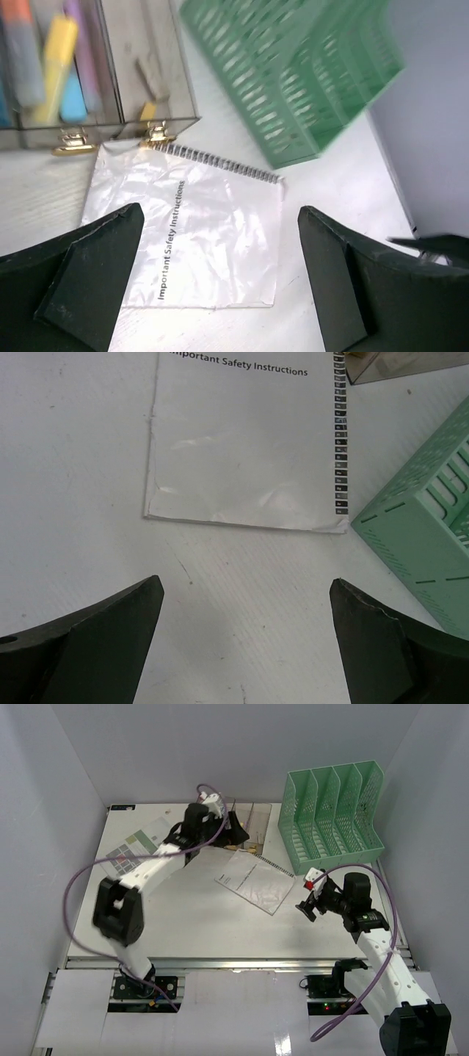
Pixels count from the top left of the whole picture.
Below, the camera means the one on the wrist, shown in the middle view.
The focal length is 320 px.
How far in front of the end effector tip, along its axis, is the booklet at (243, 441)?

Measured along the approach axis, the fingertips are short of the booklet at (243, 441) by 18.0 cm.

